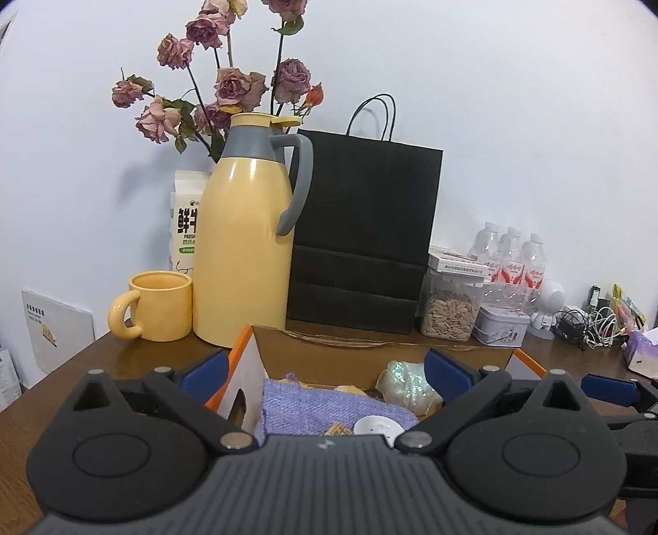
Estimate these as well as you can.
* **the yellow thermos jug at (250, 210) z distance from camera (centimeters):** 36.3
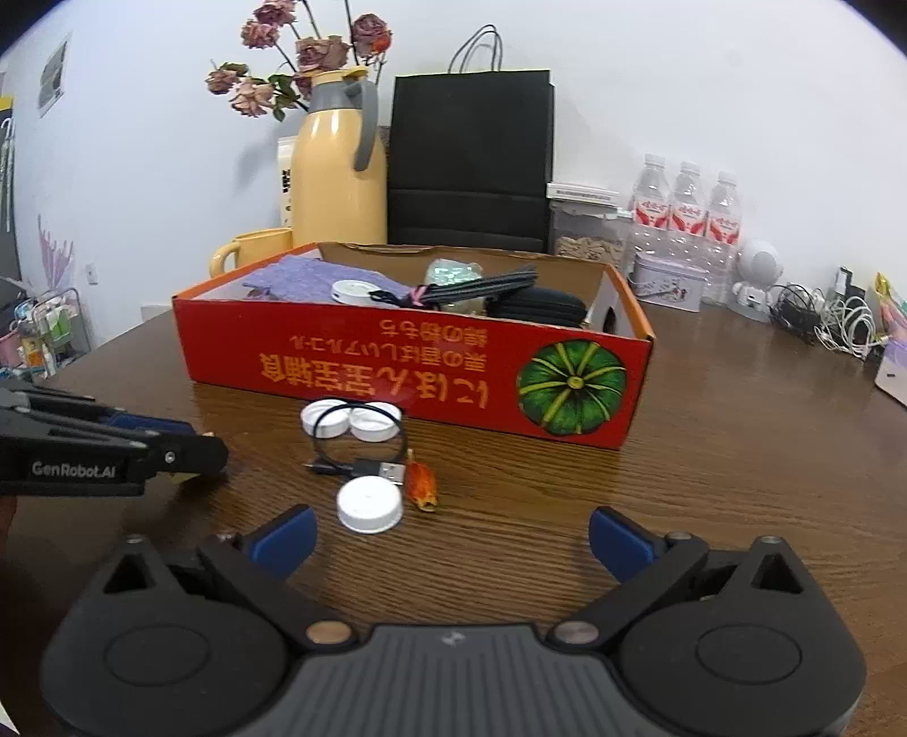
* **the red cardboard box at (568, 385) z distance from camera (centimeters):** 22.2
